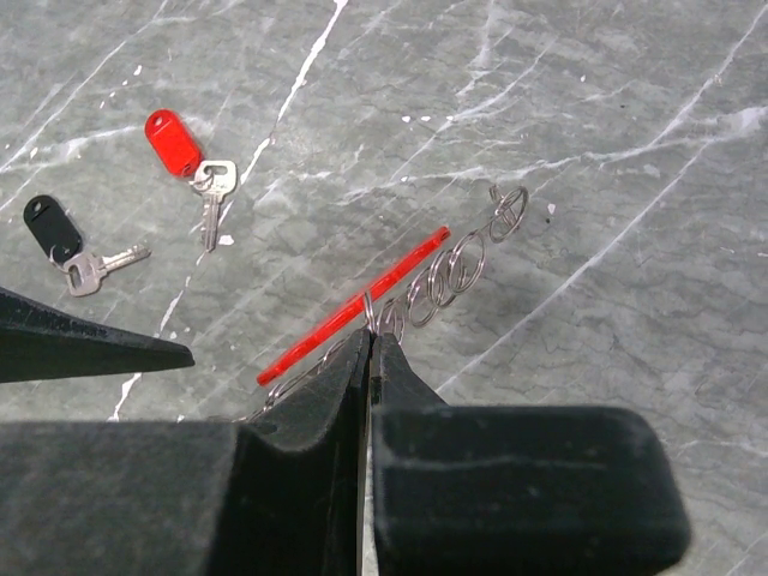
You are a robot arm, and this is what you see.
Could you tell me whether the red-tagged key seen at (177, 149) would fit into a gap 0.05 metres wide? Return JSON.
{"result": true}
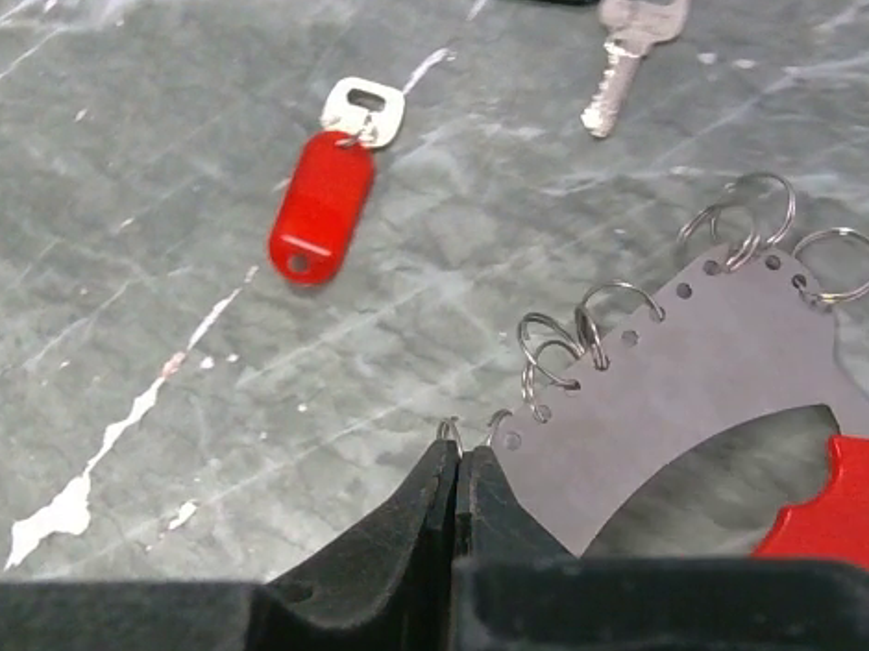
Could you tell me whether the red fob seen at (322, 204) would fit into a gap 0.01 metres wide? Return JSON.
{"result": false}
